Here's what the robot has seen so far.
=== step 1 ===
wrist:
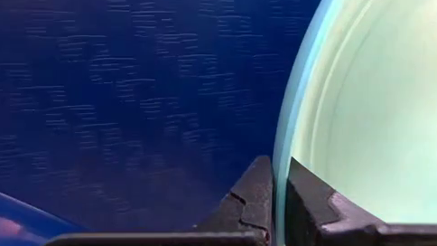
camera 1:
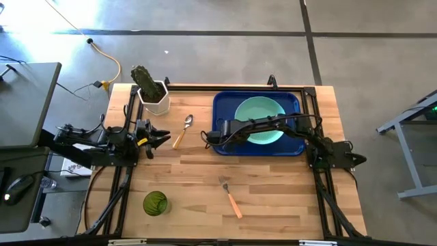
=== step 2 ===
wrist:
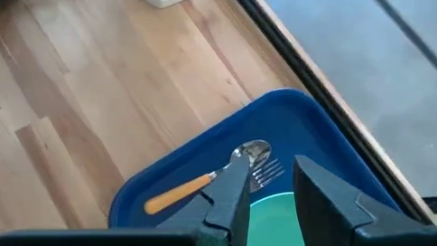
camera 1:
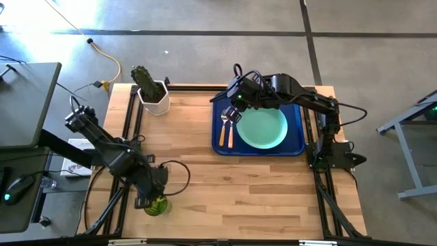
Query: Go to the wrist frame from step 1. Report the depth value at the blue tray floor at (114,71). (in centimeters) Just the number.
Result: 11.3
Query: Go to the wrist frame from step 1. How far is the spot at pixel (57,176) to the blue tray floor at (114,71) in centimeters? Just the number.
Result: 4.5
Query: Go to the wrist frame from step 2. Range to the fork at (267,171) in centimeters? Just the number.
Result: 44.1
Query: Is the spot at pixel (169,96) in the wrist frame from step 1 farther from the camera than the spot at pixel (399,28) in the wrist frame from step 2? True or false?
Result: False
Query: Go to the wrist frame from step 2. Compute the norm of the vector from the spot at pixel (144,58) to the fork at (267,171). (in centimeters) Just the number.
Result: 26.5
